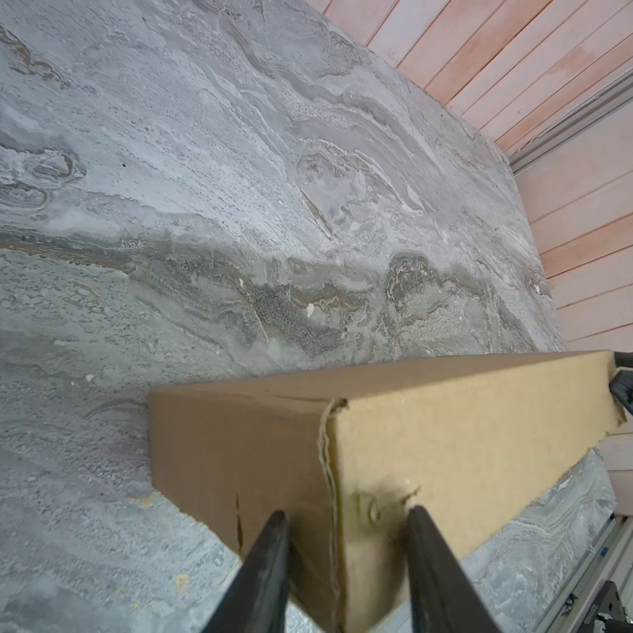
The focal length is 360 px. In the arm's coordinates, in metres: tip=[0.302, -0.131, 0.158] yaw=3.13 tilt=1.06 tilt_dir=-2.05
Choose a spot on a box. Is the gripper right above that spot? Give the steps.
Box: pixel (454, 438)
Spot straight below the gripper: (344, 532)
Gap right in the picture ≈ 0.035 m
Gap up in the picture ≈ 0.023 m
Picture right, in the arm's axes = (cos(yaw), sin(yaw)) = (cos(3.13), sin(3.13)) = (-1.000, 0.012)
Picture up, in the arm's axes = (-sin(yaw), cos(yaw)) = (-0.012, -1.000)
Move = gap right · picture right + gap up · picture up = 0.035 · (-1.000, 0.012) + 0.023 · (-0.012, -1.000) = (-0.035, -0.023) m
Goal = tip + move = (0.302, -0.131) + (-0.035, -0.023) = (0.267, -0.154) m
Length of the move = √((-0.035)² + (-0.023)²) = 0.042 m
Lined up (within 0.02 m)? 0.042 ≥ 0.02, so no
